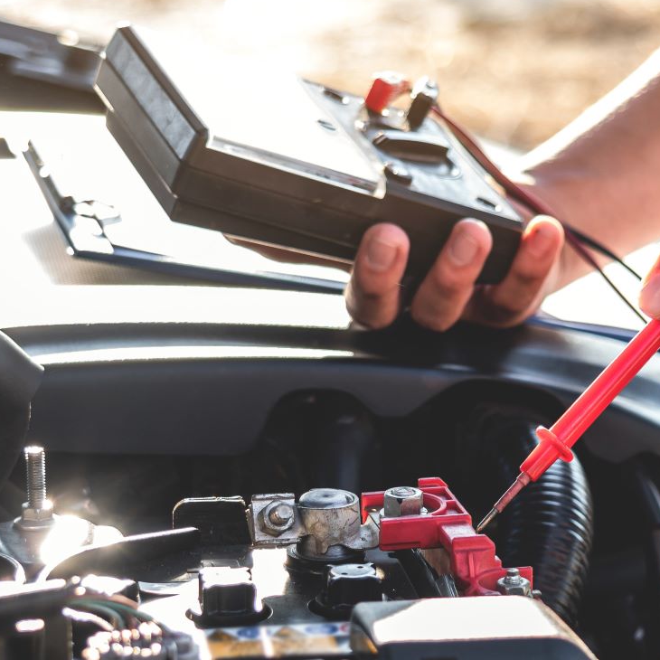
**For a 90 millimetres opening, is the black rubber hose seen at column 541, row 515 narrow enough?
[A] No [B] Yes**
B

